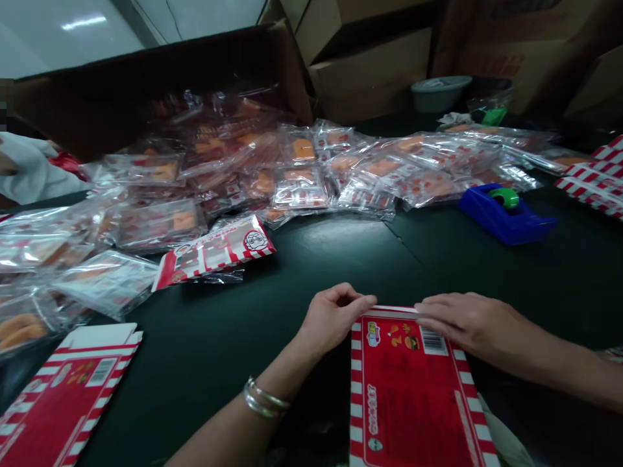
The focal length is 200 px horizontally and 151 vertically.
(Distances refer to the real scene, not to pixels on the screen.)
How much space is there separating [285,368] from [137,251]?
532 millimetres

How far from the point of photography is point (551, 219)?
30.8 cm

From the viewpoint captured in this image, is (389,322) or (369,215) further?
(369,215)

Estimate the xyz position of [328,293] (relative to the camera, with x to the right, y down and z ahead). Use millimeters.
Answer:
(22, 105, 268)

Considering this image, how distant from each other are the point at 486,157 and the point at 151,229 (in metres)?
0.85

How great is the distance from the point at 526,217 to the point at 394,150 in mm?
361

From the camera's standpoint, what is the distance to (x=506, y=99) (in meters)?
0.61

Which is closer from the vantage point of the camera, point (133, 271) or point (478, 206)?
point (478, 206)

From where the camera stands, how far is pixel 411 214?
17.64 inches

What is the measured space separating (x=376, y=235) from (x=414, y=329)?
231 millimetres

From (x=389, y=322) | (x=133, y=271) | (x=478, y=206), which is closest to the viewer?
(x=389, y=322)

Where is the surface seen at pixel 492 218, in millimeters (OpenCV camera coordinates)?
(332, -37, 363)

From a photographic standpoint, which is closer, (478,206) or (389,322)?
(389,322)

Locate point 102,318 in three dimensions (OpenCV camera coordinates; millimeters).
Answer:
(-394, 215, 401)

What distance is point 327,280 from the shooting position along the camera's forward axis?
381 mm

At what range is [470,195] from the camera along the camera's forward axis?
1.300 ft

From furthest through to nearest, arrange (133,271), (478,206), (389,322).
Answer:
(133,271), (478,206), (389,322)

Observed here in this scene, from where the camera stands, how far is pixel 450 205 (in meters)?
0.44

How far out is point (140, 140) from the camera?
0.68 m

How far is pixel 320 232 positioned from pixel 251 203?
0.25 meters

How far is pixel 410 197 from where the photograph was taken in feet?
1.45

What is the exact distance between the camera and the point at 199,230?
526 millimetres

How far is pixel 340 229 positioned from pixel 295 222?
0.426 ft
